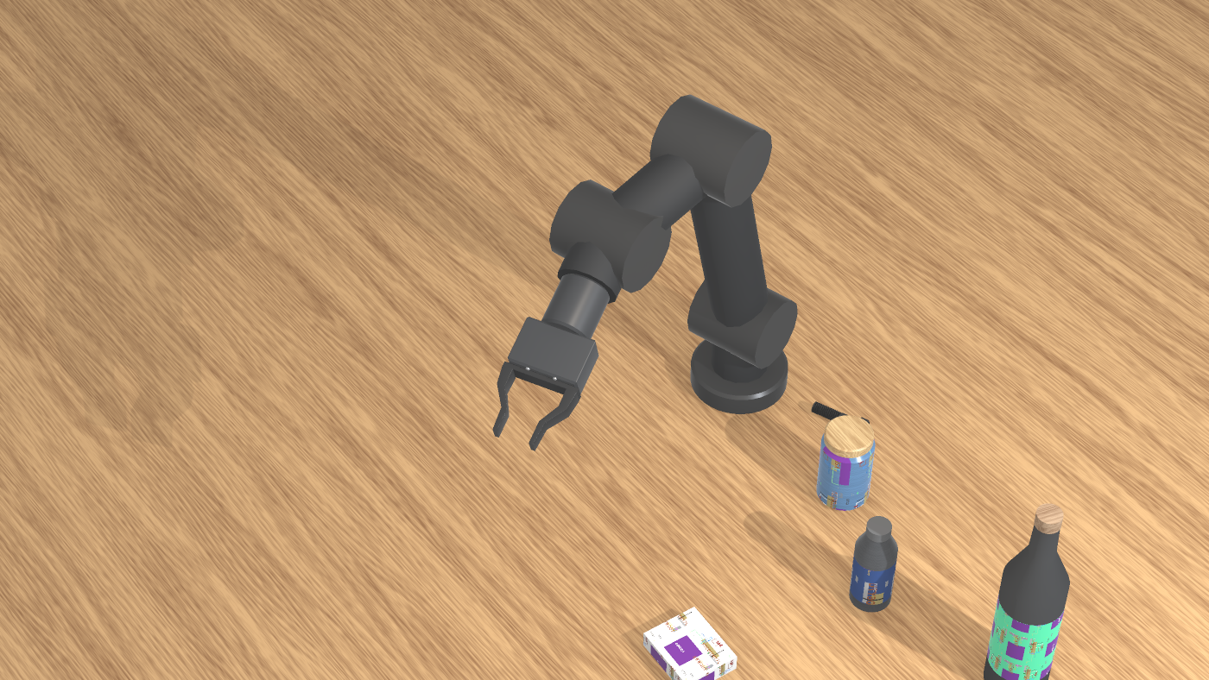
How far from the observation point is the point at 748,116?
3584 mm

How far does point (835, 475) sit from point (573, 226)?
0.486m

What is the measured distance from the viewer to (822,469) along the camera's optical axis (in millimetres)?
3015

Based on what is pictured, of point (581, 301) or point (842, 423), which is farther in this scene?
point (842, 423)

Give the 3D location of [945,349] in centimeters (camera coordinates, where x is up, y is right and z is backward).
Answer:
(-1.3, 45.8, -324.9)

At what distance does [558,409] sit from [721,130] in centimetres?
37.2

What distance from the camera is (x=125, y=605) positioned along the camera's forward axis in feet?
9.645

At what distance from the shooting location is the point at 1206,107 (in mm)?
3603

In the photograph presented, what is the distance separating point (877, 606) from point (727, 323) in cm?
41.2

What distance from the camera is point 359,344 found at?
3.251 meters

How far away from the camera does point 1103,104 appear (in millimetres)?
3607

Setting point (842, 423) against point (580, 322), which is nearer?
point (580, 322)

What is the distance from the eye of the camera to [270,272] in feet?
10.985

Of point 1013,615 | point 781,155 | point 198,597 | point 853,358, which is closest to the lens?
point 1013,615

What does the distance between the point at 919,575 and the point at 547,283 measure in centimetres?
69.3

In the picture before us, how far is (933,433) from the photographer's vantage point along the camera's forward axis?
314.2 cm

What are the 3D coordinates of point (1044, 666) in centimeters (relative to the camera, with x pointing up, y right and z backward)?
(-37.9, 51.1, -280.3)
